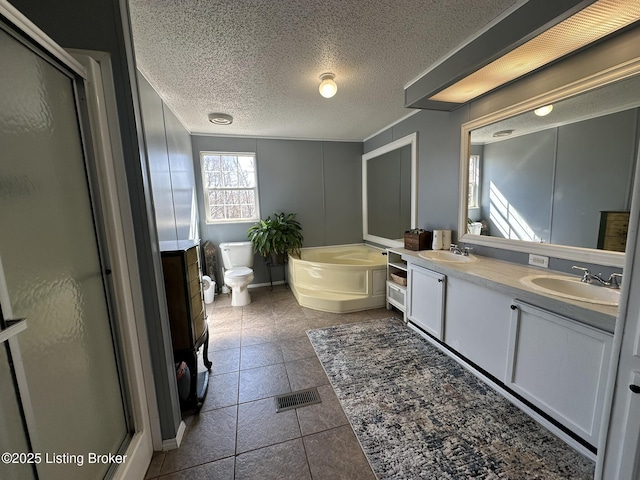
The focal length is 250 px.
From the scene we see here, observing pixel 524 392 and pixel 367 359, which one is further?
pixel 367 359

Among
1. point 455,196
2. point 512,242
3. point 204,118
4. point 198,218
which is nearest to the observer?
point 512,242

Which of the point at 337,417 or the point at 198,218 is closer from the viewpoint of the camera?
the point at 337,417

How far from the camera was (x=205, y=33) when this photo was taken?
1.65 metres

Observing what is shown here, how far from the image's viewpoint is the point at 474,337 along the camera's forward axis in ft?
6.59

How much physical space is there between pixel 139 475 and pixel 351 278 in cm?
258

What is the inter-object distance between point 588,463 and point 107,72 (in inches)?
125

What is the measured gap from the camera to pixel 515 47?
1.51 metres

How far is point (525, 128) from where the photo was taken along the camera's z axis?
200cm

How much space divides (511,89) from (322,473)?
9.73ft

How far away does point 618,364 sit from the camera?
100cm

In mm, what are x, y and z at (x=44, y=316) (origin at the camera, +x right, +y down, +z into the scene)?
(-973, 270, 896)

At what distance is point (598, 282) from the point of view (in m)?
1.56

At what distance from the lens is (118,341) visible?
133cm

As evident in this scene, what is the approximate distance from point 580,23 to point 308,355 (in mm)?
2894

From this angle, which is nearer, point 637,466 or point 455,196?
point 637,466

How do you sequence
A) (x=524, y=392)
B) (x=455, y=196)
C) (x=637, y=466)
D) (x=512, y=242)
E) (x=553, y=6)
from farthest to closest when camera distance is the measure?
(x=455, y=196), (x=512, y=242), (x=524, y=392), (x=553, y=6), (x=637, y=466)

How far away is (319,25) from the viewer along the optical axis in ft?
5.27

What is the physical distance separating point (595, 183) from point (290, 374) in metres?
2.57

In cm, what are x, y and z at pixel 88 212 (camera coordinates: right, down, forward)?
(-108, -13, 118)

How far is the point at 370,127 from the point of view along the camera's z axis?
150 inches

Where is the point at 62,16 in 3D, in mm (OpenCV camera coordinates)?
(-1169, -1015, 1152)

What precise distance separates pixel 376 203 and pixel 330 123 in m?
1.50
